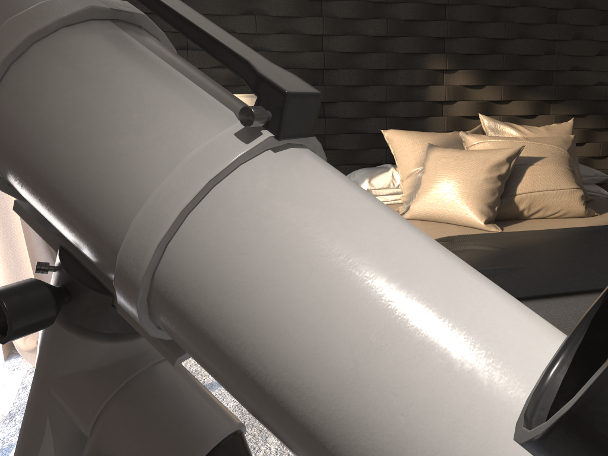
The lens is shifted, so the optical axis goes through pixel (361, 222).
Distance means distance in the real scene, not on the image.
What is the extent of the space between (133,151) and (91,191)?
0.9 inches

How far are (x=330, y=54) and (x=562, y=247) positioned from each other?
1.88m

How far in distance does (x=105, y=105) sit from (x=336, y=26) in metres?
3.20

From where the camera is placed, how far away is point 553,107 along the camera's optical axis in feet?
12.0

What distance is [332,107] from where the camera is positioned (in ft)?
10.8

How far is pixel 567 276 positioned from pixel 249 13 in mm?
2361

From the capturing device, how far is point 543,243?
2.13 meters

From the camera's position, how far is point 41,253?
248cm

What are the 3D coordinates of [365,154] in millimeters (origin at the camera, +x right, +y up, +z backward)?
(27, 445, -3414)

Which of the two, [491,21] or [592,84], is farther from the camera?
[592,84]

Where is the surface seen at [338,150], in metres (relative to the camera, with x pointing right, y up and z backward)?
(-0.15, 0.46, -3.36)

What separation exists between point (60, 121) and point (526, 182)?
8.34ft

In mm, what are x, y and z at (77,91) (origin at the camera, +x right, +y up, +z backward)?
(-110, 51, -202)

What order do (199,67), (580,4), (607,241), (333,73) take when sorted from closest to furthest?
1. (607,241)
2. (199,67)
3. (333,73)
4. (580,4)

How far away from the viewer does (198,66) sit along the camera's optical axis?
3.05m

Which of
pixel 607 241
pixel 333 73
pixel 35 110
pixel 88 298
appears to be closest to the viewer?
pixel 35 110

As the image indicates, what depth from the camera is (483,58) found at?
11.3 ft

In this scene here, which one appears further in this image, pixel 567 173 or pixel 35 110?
pixel 567 173

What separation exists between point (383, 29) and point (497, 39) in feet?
2.60

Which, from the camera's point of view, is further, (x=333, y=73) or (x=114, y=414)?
(x=333, y=73)

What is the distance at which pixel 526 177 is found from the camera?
2.57m

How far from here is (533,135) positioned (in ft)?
9.76

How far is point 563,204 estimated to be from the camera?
2.57 m
